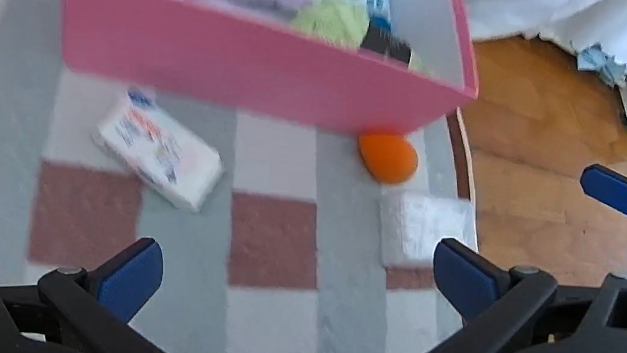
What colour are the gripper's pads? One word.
Blue
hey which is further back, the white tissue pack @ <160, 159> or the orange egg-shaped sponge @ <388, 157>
the orange egg-shaped sponge
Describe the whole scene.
A pink box with assorted items inside sits on a checked surface in grey, white and reddish brown. Near it are a rounded orange object, a white packet with printing on it and a shiny white block-like object. Black gripper parts with blue pads show along the lower edge, and a wooden floor is visible on the right.
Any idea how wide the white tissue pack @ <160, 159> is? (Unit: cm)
4.5 cm
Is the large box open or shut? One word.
Open
